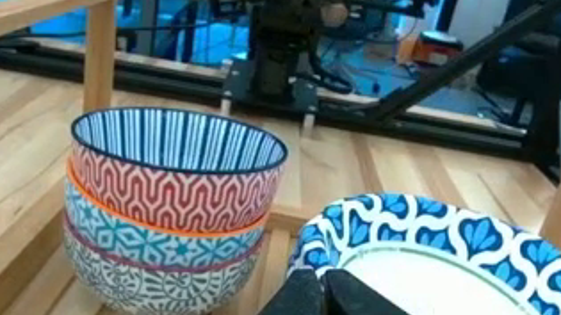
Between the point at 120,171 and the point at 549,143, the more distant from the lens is the point at 549,143.
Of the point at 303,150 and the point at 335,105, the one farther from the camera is the point at 335,105.
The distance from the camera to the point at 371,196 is 0.380 m.
